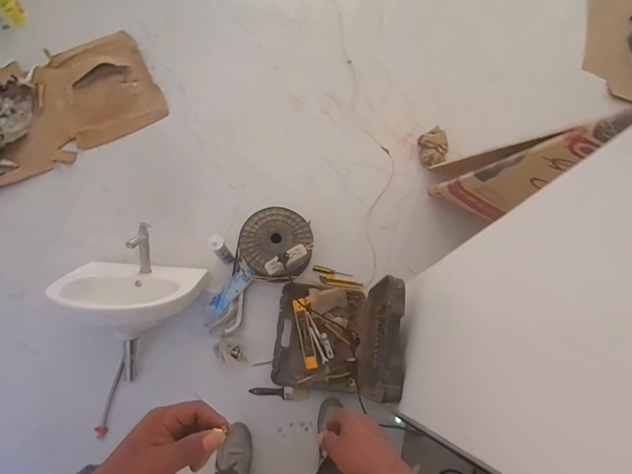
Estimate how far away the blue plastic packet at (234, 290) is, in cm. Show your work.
Edges: (251, 270), (211, 310)
Real size across the view ≈ 19.3 cm
Size in pixels = √((251 - 211)² + (310 - 270)²) = 57 px
Focal length ≈ 370 px
Distance from the camera = focal length × real size / size in pixels = 370 × 19.3 / 57 = 125.3 cm
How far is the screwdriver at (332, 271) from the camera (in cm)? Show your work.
Edges: (312, 267), (352, 277)
Real size across the view ≈ 14.8 cm
Size in pixels = √((352 - 312)² + (277 - 267)²) = 41 px
Distance from the camera = focal length × real size / size in pixels = 370 × 14.8 / 41 = 133.6 cm
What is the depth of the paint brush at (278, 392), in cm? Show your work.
Edges: (250, 388), (306, 398)
Real size across the view ≈ 18.2 cm
Size in pixels = √((306 - 250)² + (398 - 388)²) = 57 px
Distance from the camera = focal length × real size / size in pixels = 370 × 18.2 / 57 = 118.1 cm
